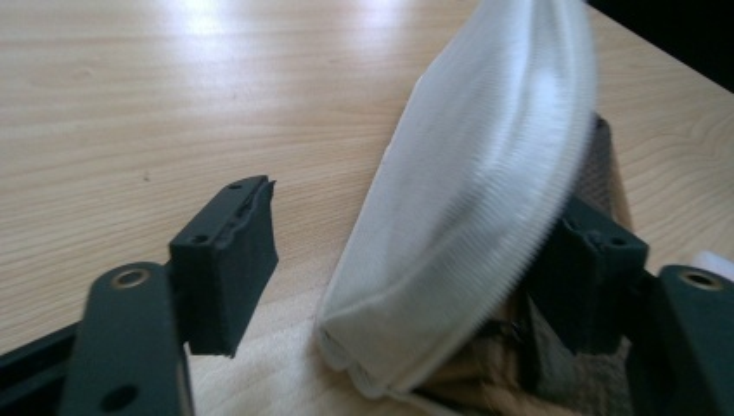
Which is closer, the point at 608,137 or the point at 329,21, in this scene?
the point at 608,137

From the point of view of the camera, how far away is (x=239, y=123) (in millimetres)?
219

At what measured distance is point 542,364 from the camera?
0.362 feet

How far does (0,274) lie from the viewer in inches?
5.44

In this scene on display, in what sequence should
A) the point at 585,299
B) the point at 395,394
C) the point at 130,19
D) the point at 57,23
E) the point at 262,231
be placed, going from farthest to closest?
the point at 130,19
the point at 57,23
the point at 395,394
the point at 262,231
the point at 585,299

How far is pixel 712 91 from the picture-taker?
442mm

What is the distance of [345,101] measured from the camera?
256 millimetres

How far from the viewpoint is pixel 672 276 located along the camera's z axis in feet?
0.220

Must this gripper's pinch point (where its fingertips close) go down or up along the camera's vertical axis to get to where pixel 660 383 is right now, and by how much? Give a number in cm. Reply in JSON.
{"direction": "down", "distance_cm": 2.7}

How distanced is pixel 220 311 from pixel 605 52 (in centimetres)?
52.3

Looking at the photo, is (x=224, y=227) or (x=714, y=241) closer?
(x=224, y=227)

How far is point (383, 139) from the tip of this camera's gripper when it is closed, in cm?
13.6

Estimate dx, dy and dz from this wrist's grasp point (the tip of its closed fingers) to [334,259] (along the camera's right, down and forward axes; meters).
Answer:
(-0.025, 0.022, 0.064)

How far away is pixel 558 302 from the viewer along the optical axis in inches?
3.30

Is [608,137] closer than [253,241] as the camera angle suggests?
No

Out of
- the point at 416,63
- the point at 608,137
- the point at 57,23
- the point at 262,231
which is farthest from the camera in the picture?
the point at 416,63

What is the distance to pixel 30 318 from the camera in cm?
13.2

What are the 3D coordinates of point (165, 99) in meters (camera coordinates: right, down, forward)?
(-0.117, -0.063, 0.217)

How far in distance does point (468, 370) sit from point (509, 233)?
6.0 cm

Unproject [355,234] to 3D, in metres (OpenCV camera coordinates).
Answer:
(-0.005, 0.012, 0.177)

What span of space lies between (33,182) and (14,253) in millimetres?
37

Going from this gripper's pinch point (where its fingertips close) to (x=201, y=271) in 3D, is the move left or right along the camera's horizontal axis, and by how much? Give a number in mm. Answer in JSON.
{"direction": "left", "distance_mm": 42}

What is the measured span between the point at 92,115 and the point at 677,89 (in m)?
0.550

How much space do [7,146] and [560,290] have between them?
0.765ft

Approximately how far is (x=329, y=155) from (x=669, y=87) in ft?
1.391

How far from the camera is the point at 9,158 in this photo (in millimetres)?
170

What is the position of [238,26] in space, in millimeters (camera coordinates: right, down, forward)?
(-99, -139, 286)
